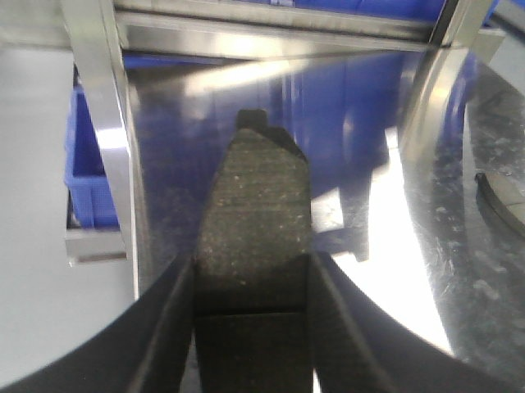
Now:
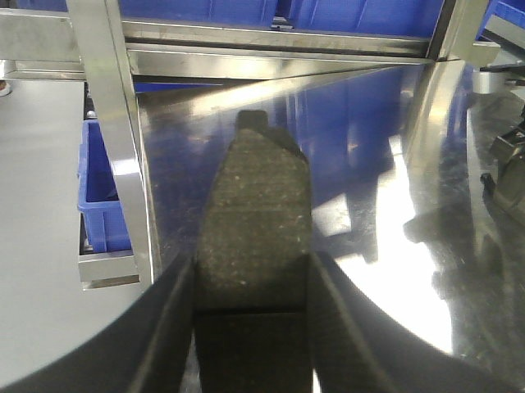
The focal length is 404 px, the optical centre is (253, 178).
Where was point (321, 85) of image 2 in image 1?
[319, 69]
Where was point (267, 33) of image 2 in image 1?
[265, 8]
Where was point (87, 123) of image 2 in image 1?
[76, 94]
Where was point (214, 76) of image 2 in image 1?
[208, 54]
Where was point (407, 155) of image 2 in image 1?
[402, 149]
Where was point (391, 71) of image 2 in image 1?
[391, 57]
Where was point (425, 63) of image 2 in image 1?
[427, 50]
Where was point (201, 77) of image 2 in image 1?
[195, 54]
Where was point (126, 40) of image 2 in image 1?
[115, 8]
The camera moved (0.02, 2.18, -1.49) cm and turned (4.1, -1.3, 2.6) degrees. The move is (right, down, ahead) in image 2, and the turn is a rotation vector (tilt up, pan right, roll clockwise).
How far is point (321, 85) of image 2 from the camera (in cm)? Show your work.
In image 1: (319, 69)
Lens distortion: small
With the camera's turn undone = (319, 69) rotated by (-4.1, 1.3, -2.6) degrees = (323, 96)
Disparity in y = 96 - 85 = 11 px
Pixels from centre = 96 - 178 = -82 px
Depth = (focal length * move down - pixels from centre * move ahead) / disparity = (404 * 2.18 - (-82) * (-1.49)) / 11 = (880.72 - 122.18) / 11 = 758.54 / 11 = 69.0 cm
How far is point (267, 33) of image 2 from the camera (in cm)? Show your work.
In image 1: (265, 8)
Lens distortion: small
With the camera's turn undone = (265, 8) rotated by (-4.1, 1.3, -2.6) degrees = (267, 40)
Disparity in y = 40 - 33 = 7 px, too small to triangulate
Depth by eye ≈ 69.5 cm
